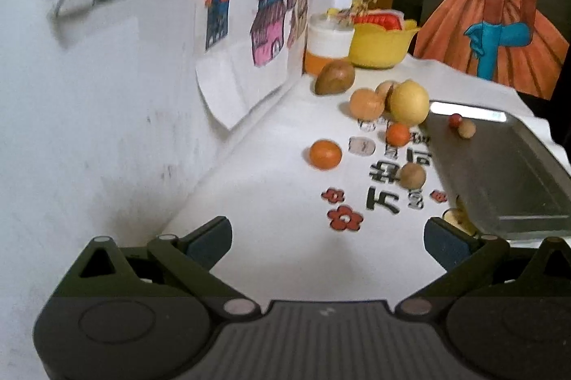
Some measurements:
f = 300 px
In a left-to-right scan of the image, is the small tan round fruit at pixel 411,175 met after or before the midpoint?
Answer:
after
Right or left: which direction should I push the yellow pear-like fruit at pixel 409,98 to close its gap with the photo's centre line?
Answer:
left
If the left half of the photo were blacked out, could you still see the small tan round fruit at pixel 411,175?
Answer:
yes
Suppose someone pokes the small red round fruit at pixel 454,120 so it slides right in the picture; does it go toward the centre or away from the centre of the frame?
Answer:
away from the centre
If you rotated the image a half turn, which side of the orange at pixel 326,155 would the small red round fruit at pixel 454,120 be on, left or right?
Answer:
left
